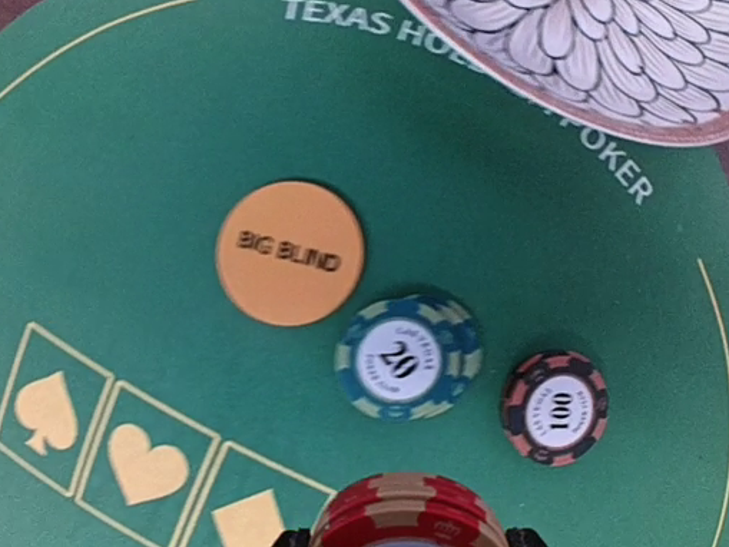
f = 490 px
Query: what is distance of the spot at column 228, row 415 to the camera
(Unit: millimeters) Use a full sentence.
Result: Measured from the camera, the spot at column 228, row 415 is 159 mm away.
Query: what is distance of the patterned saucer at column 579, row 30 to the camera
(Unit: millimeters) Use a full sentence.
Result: Measured from the camera, the patterned saucer at column 579, row 30 is 170 mm away.
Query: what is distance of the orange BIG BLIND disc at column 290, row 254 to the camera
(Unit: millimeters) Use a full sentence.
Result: Measured from the camera, the orange BIG BLIND disc at column 290, row 254 is 162 mm away.
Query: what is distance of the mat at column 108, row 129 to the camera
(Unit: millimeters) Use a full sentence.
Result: Measured from the camera, the mat at column 108, row 129 is 165 mm away.
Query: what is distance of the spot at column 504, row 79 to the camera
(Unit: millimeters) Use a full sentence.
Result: Measured from the camera, the spot at column 504, row 79 is 134 mm away.
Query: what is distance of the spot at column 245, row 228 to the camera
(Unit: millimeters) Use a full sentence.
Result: Measured from the camera, the spot at column 245, row 228 is 162 mm away.
